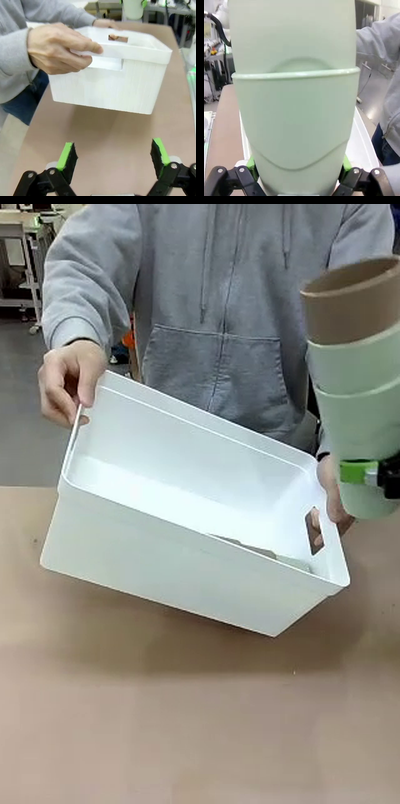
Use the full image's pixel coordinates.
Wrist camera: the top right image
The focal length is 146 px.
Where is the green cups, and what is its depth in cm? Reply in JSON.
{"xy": [295, 97], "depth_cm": 5.6}
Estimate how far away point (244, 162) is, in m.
0.100
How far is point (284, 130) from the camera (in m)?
0.062
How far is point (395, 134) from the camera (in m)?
0.446
